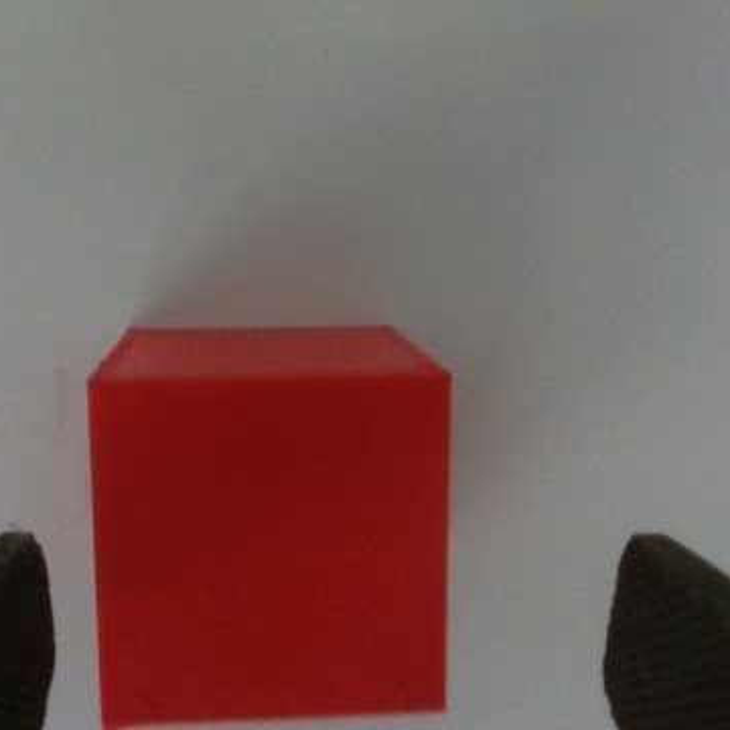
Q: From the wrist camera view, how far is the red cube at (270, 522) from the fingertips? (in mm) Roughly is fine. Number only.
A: 14
